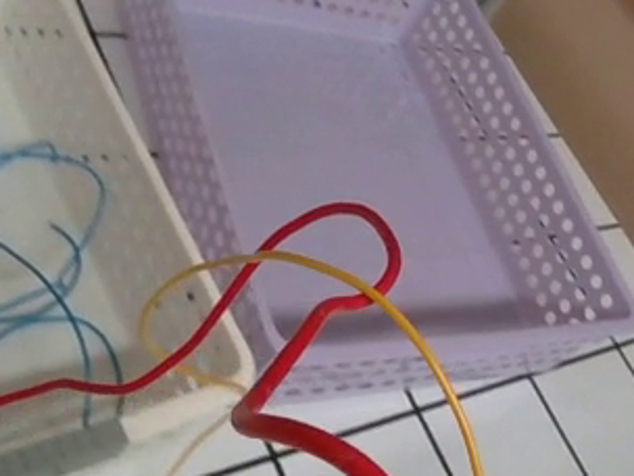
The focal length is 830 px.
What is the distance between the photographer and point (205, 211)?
424 mm

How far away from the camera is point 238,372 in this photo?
1.141ft

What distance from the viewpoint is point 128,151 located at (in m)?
0.402

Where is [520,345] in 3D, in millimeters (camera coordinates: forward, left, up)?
(446, -113, -59)

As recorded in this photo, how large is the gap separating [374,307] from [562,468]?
0.156m

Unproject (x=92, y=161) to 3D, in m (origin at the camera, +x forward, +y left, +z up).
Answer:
(0.433, 0.113, 0.038)

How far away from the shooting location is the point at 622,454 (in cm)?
53.0

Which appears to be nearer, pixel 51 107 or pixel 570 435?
pixel 51 107

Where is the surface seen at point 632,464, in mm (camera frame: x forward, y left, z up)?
(527, -211, -151)

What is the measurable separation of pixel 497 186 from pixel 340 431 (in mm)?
238

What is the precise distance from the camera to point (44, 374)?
0.397 metres

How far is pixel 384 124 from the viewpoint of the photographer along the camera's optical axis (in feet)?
2.036

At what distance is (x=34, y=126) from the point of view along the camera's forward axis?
476 millimetres

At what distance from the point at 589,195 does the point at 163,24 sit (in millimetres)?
392

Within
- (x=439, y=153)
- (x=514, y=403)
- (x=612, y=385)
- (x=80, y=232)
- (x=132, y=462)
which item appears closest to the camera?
(x=132, y=462)

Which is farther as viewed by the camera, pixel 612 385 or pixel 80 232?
pixel 612 385

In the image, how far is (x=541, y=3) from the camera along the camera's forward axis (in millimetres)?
805

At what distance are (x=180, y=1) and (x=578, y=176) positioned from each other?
1.174 ft

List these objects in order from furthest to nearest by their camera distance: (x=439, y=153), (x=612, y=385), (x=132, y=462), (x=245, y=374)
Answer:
1. (x=439, y=153)
2. (x=612, y=385)
3. (x=132, y=462)
4. (x=245, y=374)

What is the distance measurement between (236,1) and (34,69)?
18.7 cm

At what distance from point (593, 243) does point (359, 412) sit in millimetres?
190

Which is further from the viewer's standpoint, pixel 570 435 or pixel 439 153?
pixel 439 153

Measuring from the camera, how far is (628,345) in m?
0.599
